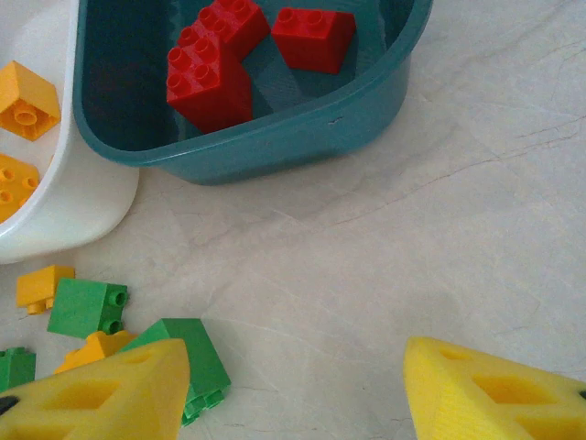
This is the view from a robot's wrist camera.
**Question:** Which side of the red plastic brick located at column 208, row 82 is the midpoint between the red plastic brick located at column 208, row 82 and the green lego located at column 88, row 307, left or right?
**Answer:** left

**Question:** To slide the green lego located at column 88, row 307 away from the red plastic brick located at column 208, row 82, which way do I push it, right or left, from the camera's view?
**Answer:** left

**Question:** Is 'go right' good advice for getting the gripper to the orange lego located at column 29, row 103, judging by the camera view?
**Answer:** no

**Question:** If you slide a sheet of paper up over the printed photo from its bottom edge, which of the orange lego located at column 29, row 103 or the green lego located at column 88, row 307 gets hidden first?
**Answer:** the green lego

